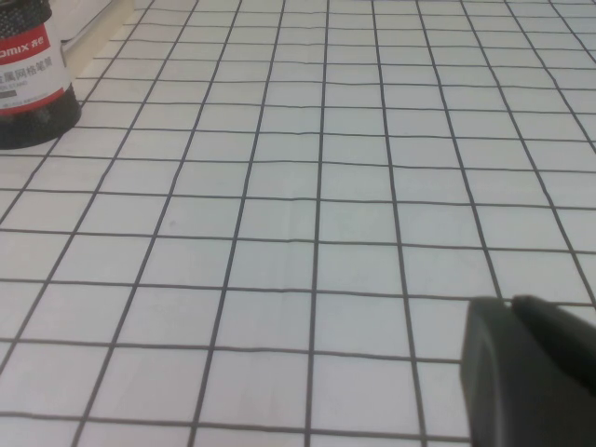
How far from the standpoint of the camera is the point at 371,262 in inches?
11.34

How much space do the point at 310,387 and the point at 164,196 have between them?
15.3 centimetres

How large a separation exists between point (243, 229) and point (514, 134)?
19.8 centimetres

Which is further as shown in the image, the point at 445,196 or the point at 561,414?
the point at 445,196

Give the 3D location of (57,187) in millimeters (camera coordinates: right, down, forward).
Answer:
(-139, -25, 338)

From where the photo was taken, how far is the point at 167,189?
0.335m

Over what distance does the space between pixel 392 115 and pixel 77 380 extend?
0.879 ft

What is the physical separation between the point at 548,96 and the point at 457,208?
6.20 inches

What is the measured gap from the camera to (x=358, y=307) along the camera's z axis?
0.265 m

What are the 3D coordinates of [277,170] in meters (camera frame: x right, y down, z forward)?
(-0.008, -0.037, 0.348)

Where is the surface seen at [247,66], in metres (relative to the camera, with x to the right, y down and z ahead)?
(-0.035, -0.132, 0.455)

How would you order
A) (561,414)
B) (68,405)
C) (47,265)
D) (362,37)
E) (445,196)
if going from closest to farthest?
(561,414) → (68,405) → (47,265) → (445,196) → (362,37)

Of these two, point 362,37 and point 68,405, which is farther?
point 362,37

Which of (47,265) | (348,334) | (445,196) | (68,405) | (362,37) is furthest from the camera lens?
(362,37)

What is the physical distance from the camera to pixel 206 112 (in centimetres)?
40.2

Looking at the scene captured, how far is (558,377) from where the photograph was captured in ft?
0.262

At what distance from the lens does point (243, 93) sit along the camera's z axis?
42.2 cm

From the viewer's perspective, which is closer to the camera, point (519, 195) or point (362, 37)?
point (519, 195)

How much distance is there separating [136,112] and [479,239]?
0.249 meters

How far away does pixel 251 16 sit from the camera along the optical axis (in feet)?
1.750

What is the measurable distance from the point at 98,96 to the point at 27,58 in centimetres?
8.2

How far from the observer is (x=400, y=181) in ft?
1.114

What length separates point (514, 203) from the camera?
323 mm
